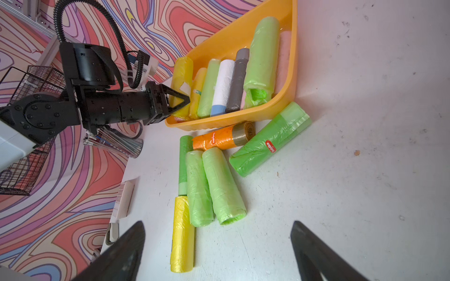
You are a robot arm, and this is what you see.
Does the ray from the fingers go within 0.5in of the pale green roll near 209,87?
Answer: No
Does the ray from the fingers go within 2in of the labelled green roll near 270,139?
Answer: No
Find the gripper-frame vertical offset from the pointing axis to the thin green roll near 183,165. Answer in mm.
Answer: Down: 141mm
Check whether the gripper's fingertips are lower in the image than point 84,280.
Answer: No
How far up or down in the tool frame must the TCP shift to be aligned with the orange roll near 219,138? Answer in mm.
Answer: Down: 61mm
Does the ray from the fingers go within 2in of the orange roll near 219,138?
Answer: No
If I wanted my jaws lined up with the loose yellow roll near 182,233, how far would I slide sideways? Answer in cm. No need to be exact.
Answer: Left: 7cm
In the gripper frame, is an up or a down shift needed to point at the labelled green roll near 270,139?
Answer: Down
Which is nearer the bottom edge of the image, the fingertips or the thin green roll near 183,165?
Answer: The fingertips
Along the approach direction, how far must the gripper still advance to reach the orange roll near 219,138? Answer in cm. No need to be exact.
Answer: 24cm
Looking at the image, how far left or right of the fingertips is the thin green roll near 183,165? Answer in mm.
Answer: Left: 88mm
